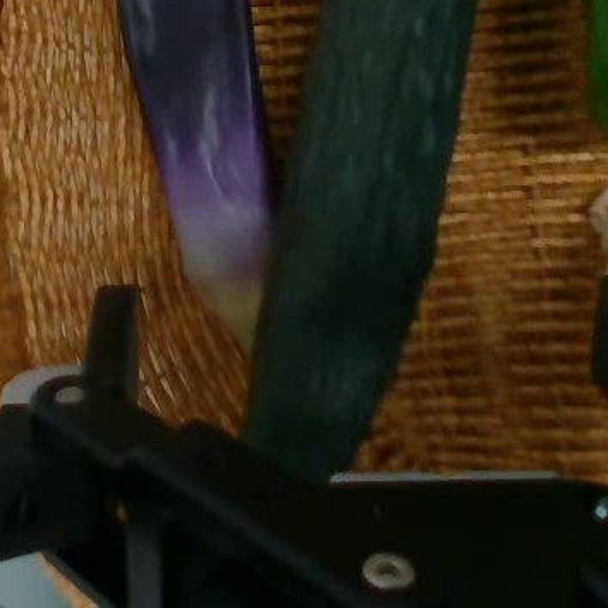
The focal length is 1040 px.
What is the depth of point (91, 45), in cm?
28.4
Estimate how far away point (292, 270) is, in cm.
22.3
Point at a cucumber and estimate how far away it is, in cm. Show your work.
Position in the image: (354, 248)
Endpoints: (303, 109), (454, 138)
Size in the image = √((454 − 303)² + (138 − 109)²) = 154 px
Physical size ≈ 3.3 cm
Depth = focal length × physical size / size in the image = 1040 × 3.3 / 154 = 22.3 cm
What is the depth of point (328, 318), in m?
0.220
